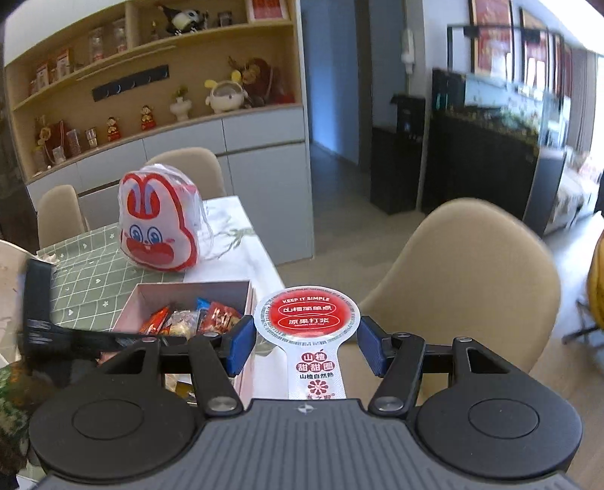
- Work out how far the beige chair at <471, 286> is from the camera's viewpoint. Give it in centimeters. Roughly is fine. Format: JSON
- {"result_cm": 45}
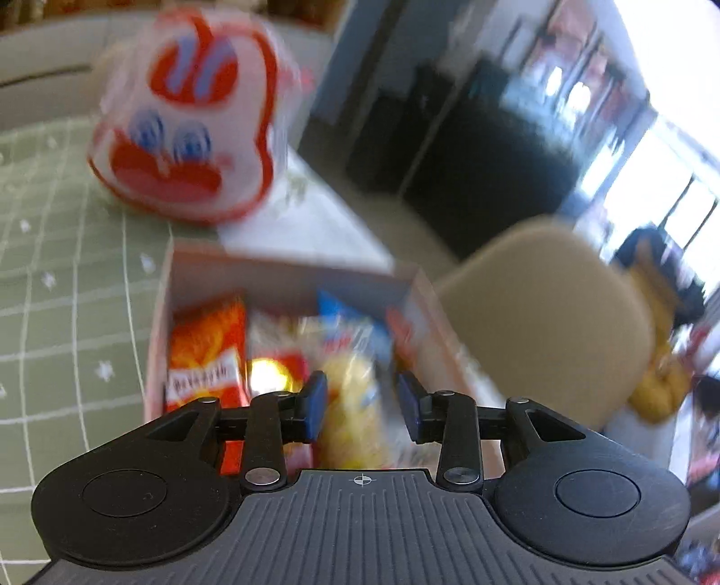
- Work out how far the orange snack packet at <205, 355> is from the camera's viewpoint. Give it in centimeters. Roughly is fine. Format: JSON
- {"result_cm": 19}
